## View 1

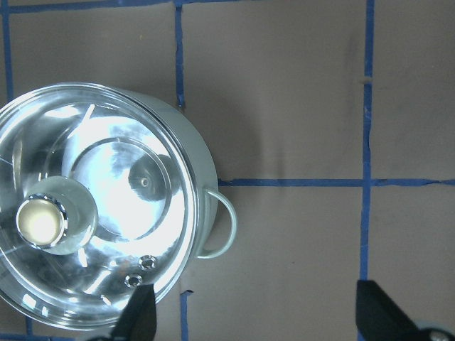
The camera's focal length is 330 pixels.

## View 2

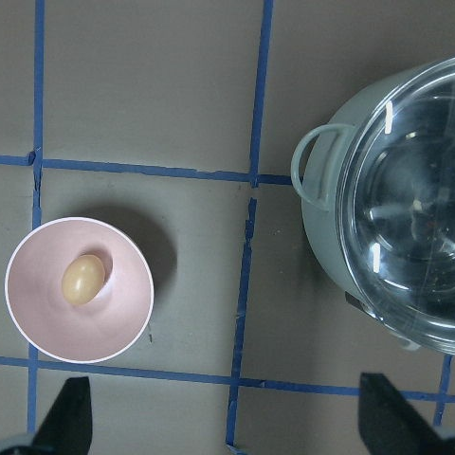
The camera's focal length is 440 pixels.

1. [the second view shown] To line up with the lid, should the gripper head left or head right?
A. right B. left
A.
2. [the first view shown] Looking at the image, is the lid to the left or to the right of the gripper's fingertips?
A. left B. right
A.
